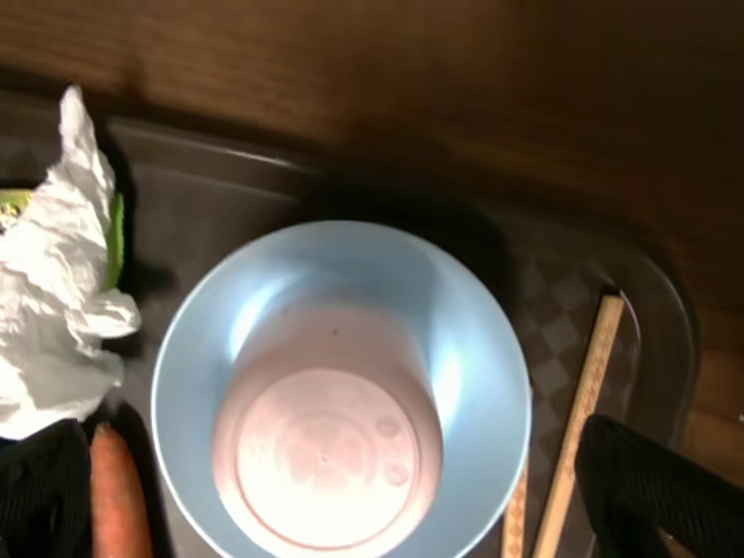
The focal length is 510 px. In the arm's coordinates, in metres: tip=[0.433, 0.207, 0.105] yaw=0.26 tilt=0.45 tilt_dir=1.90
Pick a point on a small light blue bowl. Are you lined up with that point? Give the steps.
Small light blue bowl: pixel (341, 295)
Going straight down, the gripper lands at: (324, 427)
Error right in the picture ≈ 0.004 m
Error up in the picture ≈ 0.031 m
Picture right, in the arm's axes = (cos(yaw), sin(yaw)) = (cos(0.26), sin(0.26)) = (0.966, 0.257)
Picture up, in the arm's axes = (-sin(yaw), cos(yaw)) = (-0.257, 0.966)
Move = error right × picture right + error up × picture up = 0.004 × (0.966, 0.257) + 0.031 × (-0.257, 0.966) = (-0.004, 0.031) m
Goal = tip + move = (0.433, 0.207) + (-0.004, 0.031) = (0.429, 0.238) m
Distance to move = √((-0.004)² + 0.031²) = 0.031 m
Lined up (within 0.02 m)? 0.031 ≥ 0.02, so no
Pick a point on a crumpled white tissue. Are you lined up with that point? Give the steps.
Crumpled white tissue: pixel (31, 334)
Going straight down, the gripper lands at: (324, 427)
Error right in the picture ≈ -0.107 m
Error up in the picture ≈ 0.015 m
Picture right, in the arm's axes = (cos(yaw), sin(yaw)) = (cos(0.26), sin(0.26)) = (0.966, 0.257)
Picture up, in the arm's axes = (-sin(yaw), cos(yaw)) = (-0.257, 0.966)
Move = error right × picture right + error up × picture up = -0.107 × (0.966, 0.257) + 0.015 × (-0.257, 0.966) = (-0.107, -0.013) m
Goal = tip + move = (0.433, 0.207) + (-0.107, -0.013) = (0.326, 0.194) m
Distance to move = √((-0.107)² + (-0.013)²) = 0.108 m
Lined up (within 0.02 m)? 0.108 ≥ 0.02, so no
